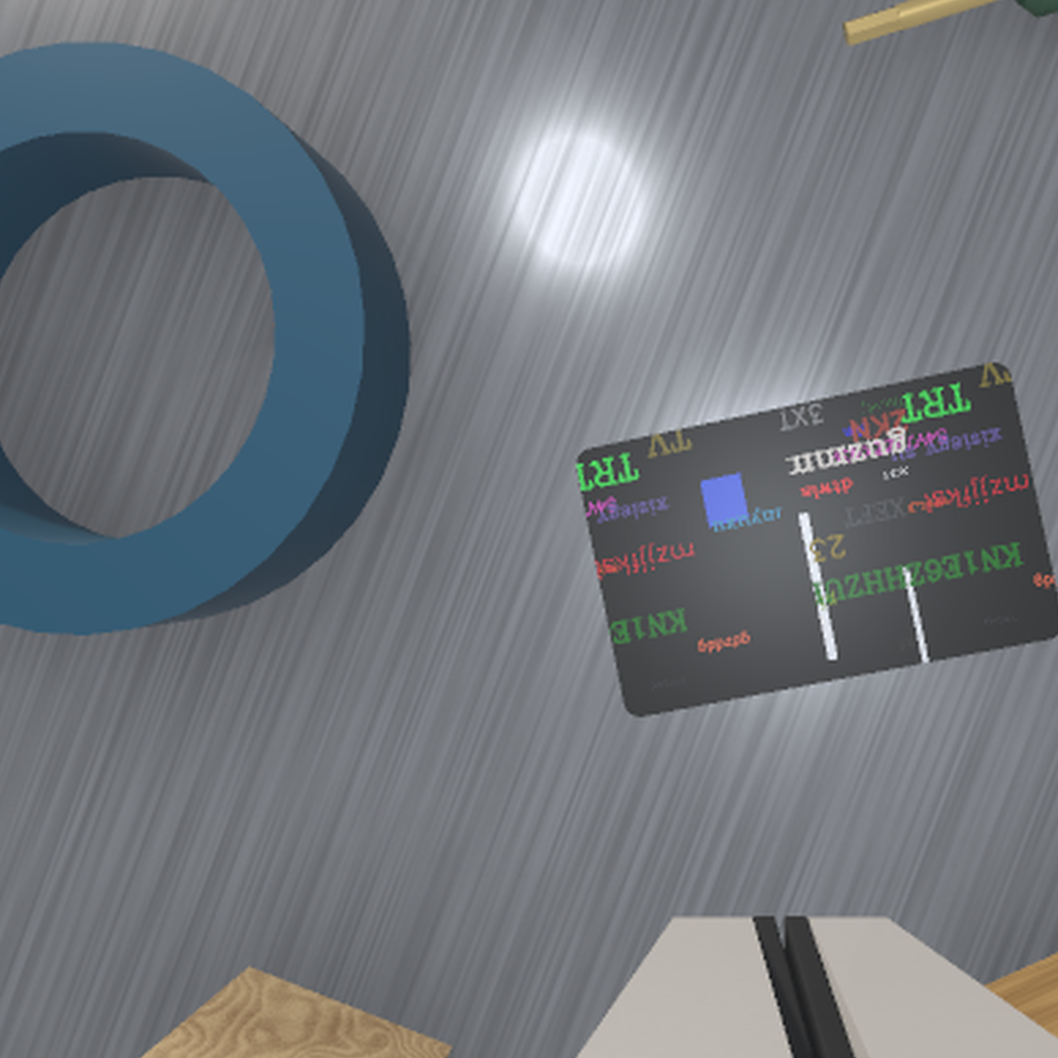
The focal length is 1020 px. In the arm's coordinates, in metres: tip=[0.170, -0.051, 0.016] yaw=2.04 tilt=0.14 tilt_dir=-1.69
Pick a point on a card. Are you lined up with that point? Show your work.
Card: at (819, 541)
Going straight down, the gripper lands at: (771, 740)
Offset right in the picture: about 0.009 m
Offset up in the picture: about 0.039 m
Picture right, in the arm's axes = (cos(yaw), sin(yaw)) = (cos(2.04), sin(2.04)) = (-0.452, 0.892)
Picture up, in the arm's axes = (-sin(yaw), cos(yaw)) = (-0.892, -0.452)
Move = offset right * picture right + offset up * picture up = 0.009 * (-0.452, 0.892) + 0.039 * (-0.892, -0.452) = (-0.039, -0.010) m
New position = tip + move = (0.170, -0.051) + (-0.039, -0.010) = (0.131, -0.061) m
Length of the move = sqrt((-0.039)^2 + (-0.010)^2) = 0.040 m
Lined up (within 0.02 m)? 0.040 >= 0.02, so no
